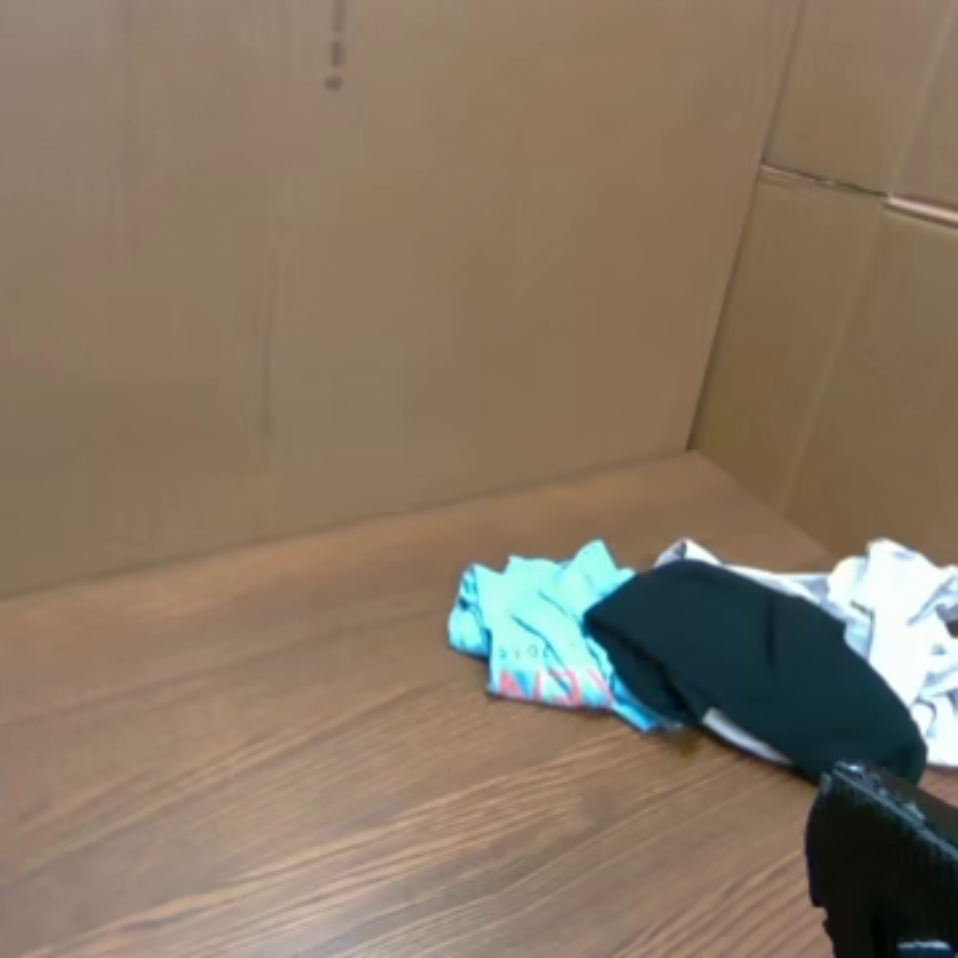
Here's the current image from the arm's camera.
What is the longest dimension of the black cloth located at <727, 647> (inches)?
End to end, the black cloth located at <727, 647> spans about 12.3 inches.
How far away from the viewer does the black cloth located at <727, 647> sit (inches)?
The camera sees the black cloth located at <727, 647> at a depth of 32.6 inches.
